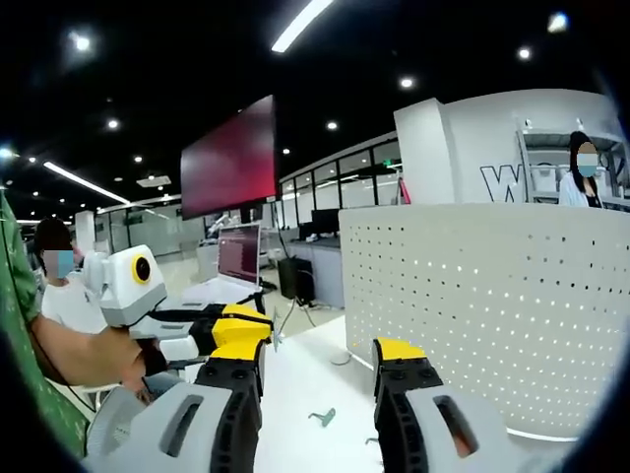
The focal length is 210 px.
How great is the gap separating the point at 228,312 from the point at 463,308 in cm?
29.9

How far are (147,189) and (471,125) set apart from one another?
23.907ft

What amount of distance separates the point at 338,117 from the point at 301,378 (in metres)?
3.849

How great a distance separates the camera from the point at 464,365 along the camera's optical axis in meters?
0.229

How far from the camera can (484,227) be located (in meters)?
0.201

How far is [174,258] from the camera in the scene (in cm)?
467.8

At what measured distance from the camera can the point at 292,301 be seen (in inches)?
109.12

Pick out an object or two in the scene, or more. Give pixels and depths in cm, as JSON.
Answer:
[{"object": "large red screen", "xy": [230, 158], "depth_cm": 63.4}, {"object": "plate", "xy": [492, 297], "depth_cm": 19.6}]

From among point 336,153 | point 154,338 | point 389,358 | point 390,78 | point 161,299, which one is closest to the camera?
point 389,358

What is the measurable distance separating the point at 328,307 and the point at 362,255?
2.231 metres

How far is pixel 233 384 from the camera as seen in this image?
6.2cm

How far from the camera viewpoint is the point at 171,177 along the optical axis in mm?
4275

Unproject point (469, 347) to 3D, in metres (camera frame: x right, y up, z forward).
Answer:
(0.229, -0.156, 0.224)

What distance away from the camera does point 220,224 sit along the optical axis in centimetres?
432.9

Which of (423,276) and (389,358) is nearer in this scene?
(389,358)

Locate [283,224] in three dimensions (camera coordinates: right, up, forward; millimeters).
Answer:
(-987, 581, 5967)

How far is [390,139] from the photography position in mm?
3280

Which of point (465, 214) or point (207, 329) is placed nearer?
point (207, 329)
